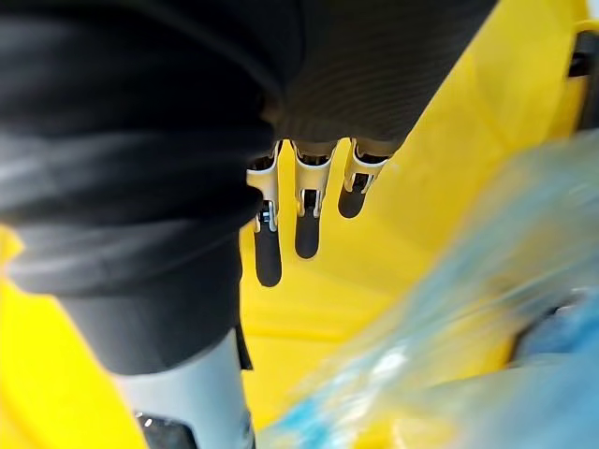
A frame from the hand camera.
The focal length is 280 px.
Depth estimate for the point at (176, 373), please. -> I'd say 2.5 in.
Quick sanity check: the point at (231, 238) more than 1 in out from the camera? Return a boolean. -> true
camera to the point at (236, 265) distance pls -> Estimated at 2.6 in.
